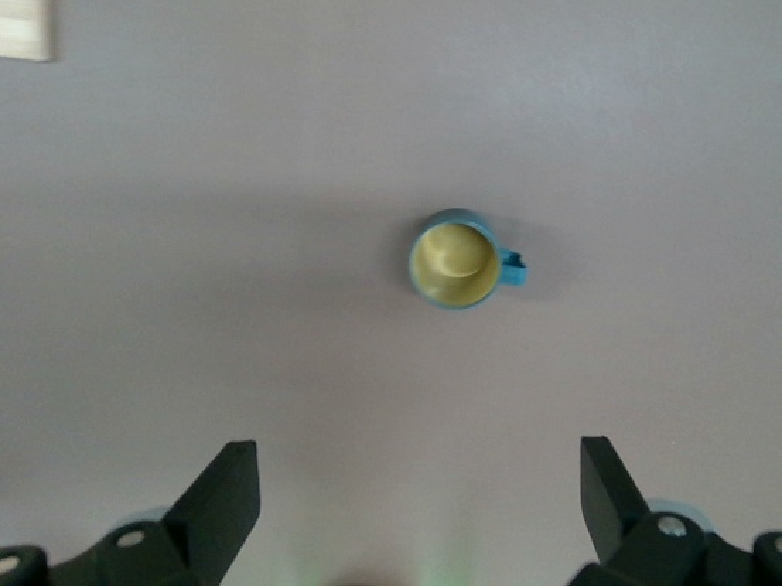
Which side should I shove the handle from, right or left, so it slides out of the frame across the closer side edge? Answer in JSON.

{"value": "left"}

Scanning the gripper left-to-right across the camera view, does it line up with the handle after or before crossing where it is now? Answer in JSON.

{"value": "after"}

